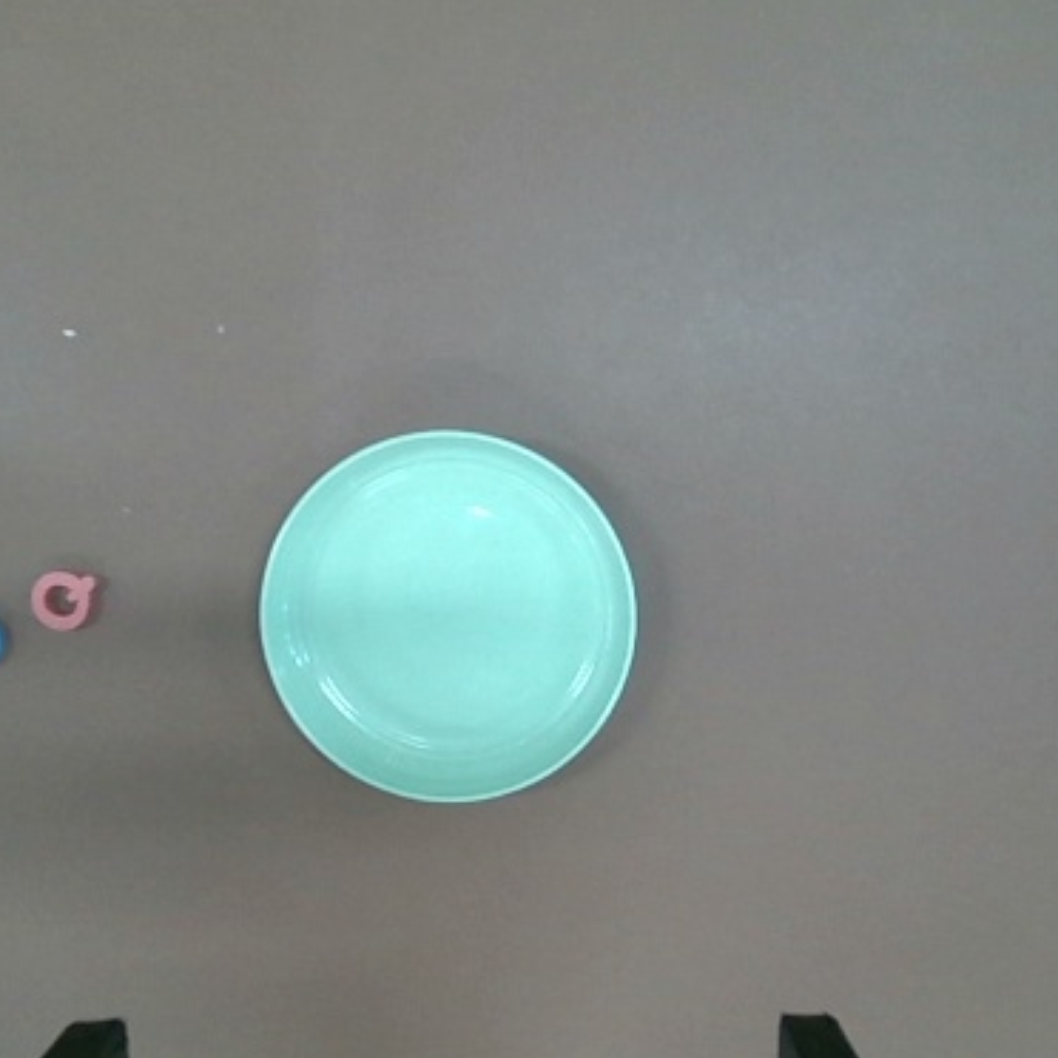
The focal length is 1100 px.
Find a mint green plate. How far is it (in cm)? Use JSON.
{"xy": [447, 587], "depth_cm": 59.7}
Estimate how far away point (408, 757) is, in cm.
60.4
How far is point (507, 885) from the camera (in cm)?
62.8
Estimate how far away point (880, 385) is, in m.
0.57
